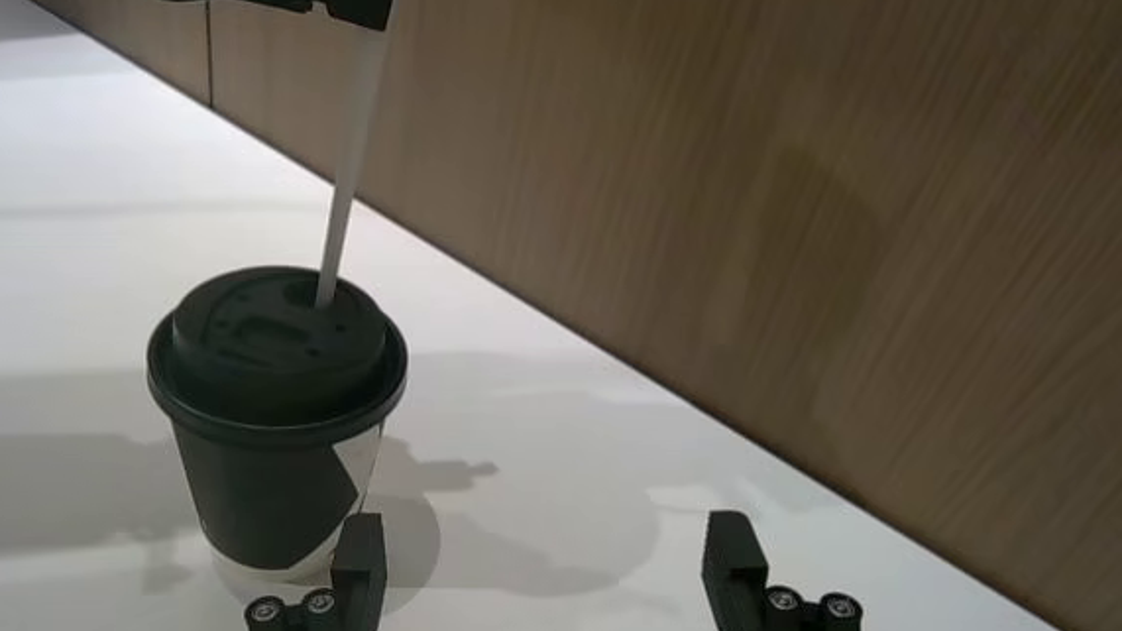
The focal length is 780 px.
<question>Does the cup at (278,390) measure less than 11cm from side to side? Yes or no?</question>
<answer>Yes.</answer>
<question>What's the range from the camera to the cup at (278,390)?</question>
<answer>About 9.7in.</answer>
